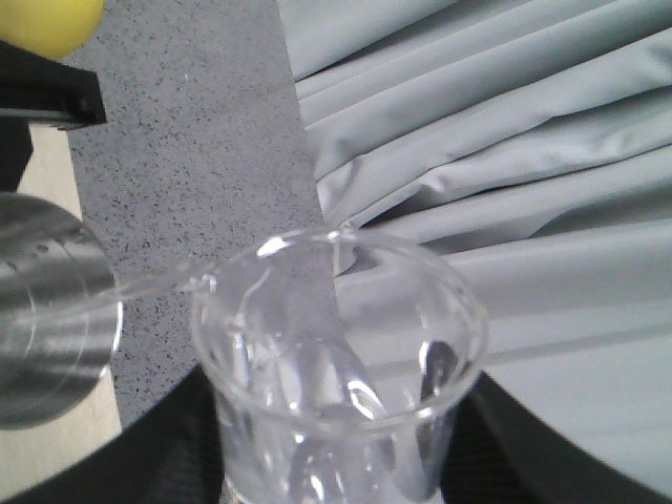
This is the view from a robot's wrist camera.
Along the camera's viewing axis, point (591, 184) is 18 inches out.
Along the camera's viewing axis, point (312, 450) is 3 inches out.
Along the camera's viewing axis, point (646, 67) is 17 inches out.
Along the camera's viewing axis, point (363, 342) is 5 inches out.
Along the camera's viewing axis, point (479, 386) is 4 inches out.
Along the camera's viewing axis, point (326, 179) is 23 inches out.
